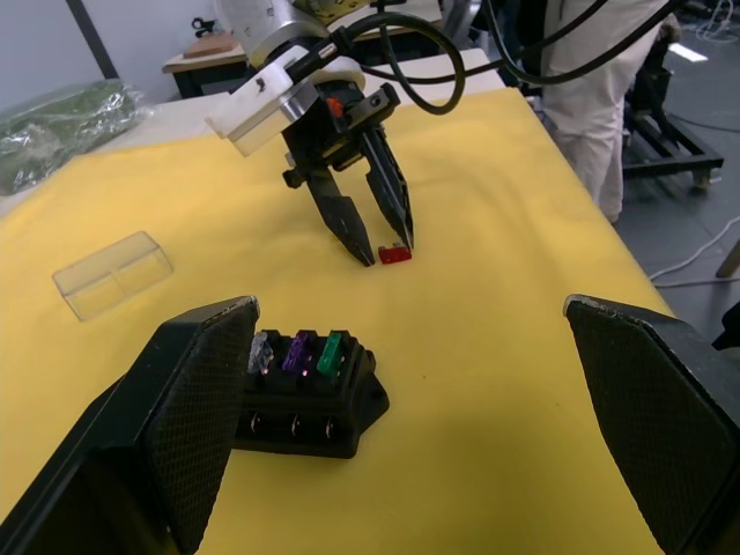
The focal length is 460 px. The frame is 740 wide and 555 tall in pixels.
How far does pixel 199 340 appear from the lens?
7.2 cm

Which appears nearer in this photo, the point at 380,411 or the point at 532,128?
the point at 380,411

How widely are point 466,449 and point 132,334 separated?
0.21 m

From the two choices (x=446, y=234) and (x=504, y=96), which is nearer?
(x=446, y=234)

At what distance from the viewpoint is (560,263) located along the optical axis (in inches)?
9.75

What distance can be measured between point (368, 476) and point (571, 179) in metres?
0.24

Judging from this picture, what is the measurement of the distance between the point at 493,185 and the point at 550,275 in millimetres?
107

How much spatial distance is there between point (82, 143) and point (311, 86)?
0.52 m

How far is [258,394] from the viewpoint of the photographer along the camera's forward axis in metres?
0.18

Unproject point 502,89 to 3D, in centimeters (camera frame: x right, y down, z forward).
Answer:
(13.8, -20.0, 48.4)

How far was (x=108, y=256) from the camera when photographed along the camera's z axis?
0.31m

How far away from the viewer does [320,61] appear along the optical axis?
0.22 meters

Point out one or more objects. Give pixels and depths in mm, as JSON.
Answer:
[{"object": "grey fuse", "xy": [260, 353], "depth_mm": 191}]

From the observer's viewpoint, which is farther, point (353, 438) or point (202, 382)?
point (353, 438)

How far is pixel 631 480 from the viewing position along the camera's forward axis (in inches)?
3.05

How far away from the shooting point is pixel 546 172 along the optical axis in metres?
0.33

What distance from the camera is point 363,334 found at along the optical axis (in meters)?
0.23

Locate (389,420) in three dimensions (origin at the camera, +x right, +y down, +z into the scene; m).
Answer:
(0.007, 0.059, 0.191)
